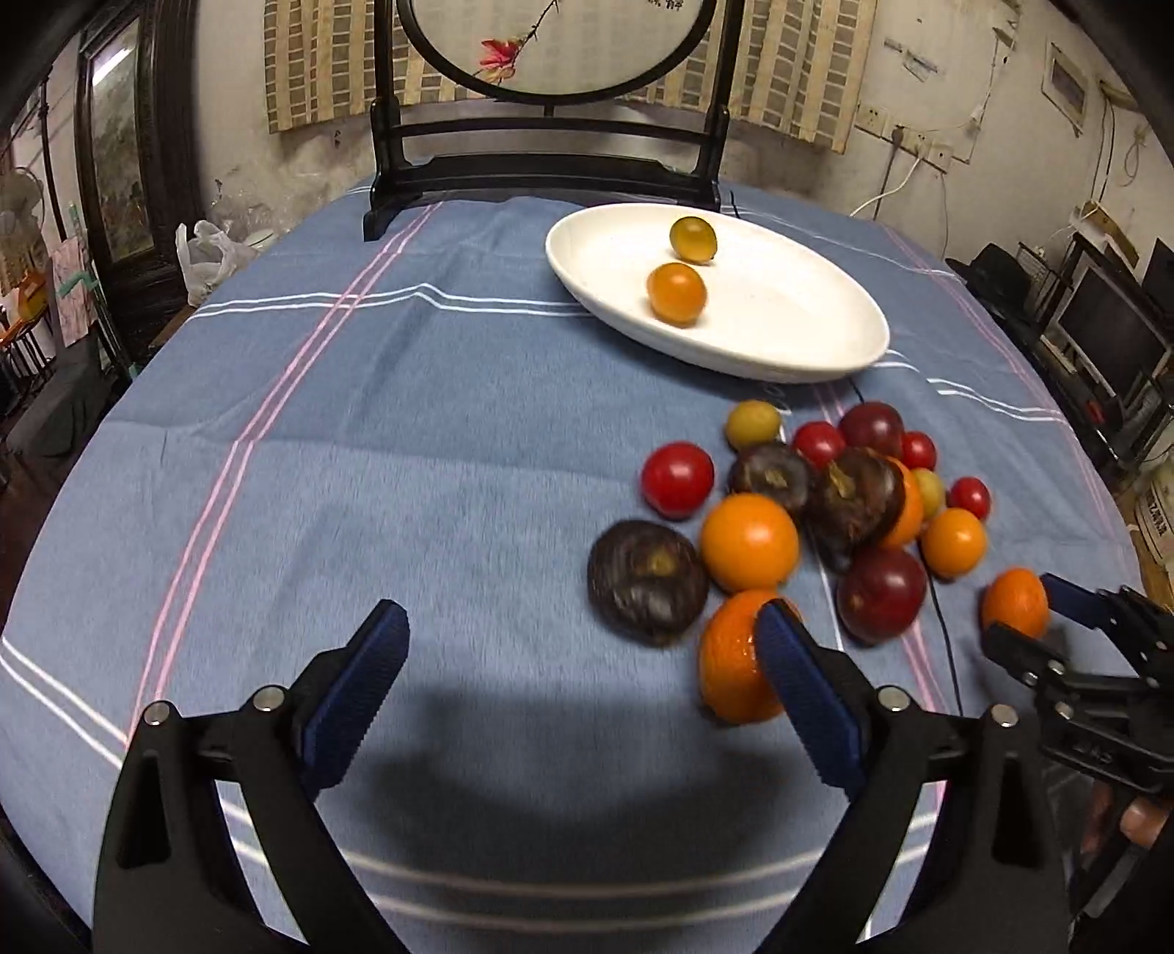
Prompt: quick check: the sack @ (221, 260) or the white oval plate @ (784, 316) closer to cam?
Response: white oval plate

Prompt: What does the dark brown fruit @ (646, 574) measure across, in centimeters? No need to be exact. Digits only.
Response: 4

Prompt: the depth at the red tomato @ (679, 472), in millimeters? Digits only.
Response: 173

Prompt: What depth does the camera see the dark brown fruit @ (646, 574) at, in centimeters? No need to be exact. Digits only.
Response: 14

